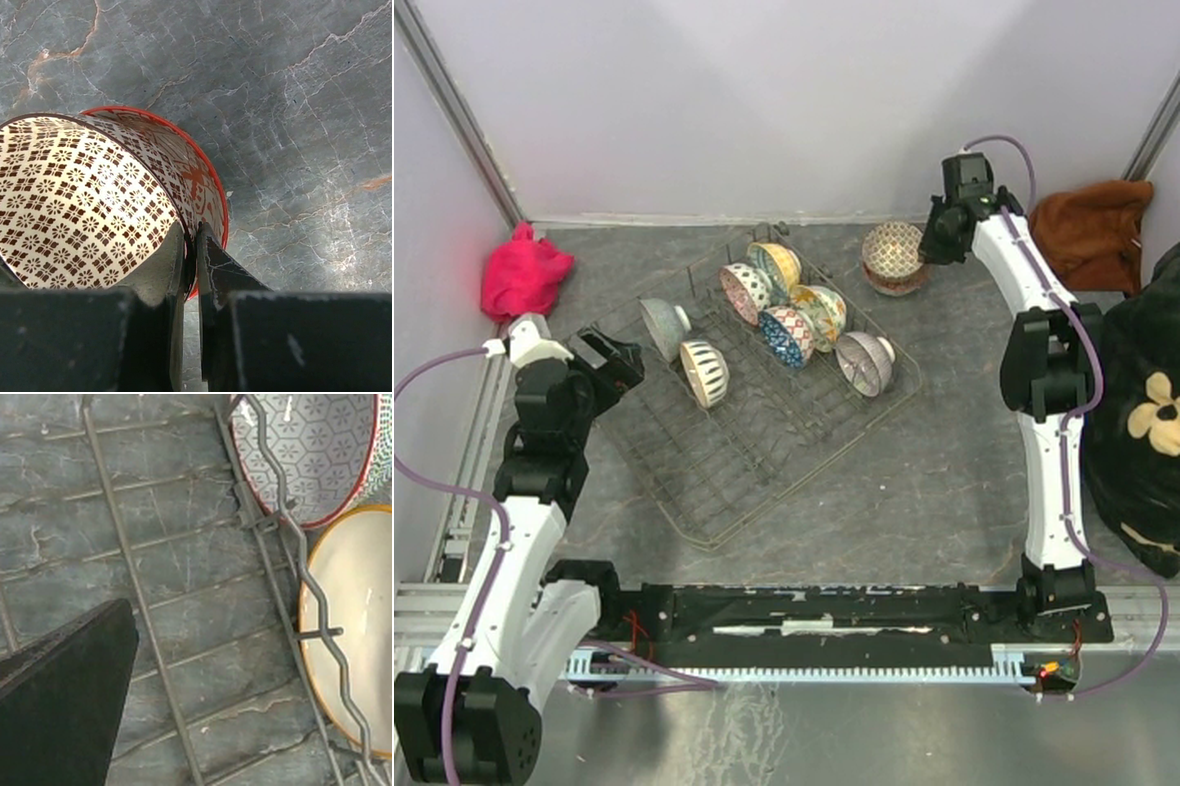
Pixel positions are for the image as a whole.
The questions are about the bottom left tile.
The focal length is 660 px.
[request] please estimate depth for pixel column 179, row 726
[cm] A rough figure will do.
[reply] 32 cm.
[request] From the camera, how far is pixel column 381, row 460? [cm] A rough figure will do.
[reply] Around 26 cm.
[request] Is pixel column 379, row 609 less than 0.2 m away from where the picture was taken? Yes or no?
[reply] No
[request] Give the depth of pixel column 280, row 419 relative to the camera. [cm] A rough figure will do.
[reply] Looks like 33 cm.
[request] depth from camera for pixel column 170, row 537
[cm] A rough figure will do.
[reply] It's 33 cm away.
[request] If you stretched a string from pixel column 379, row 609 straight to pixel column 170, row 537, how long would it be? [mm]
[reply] I get 109 mm.
